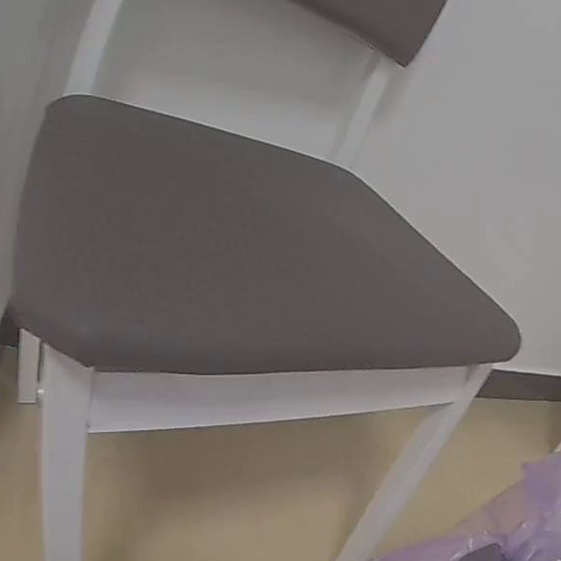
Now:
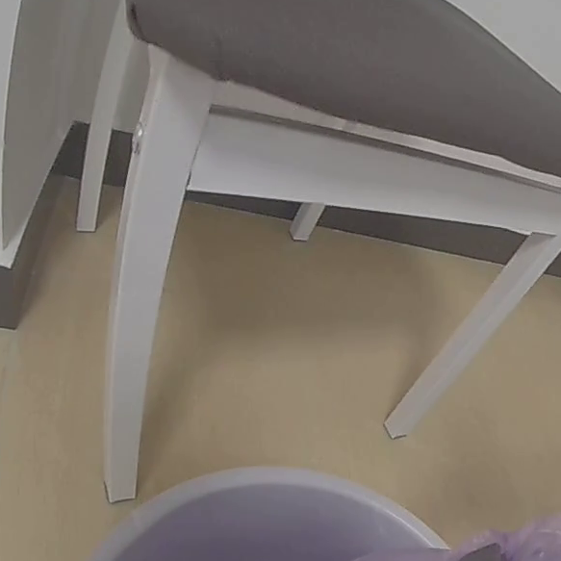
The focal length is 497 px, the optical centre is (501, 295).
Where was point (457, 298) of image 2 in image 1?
[392, 438]
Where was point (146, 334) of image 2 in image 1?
[77, 539]
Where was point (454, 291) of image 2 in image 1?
[392, 430]
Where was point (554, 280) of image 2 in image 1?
[494, 402]
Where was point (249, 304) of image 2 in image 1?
[187, 468]
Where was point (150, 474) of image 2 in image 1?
out of view
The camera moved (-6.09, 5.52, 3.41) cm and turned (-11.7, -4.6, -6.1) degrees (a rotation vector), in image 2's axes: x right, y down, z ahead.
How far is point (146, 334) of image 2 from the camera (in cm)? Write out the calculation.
Match in image 1: (77, 539)
Lens distortion: too large to triangulate
Depth: about 26.0 cm
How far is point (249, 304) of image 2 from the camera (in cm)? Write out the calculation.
Match in image 1: (187, 468)
Lens distortion: too large to triangulate
Depth: about 63.0 cm
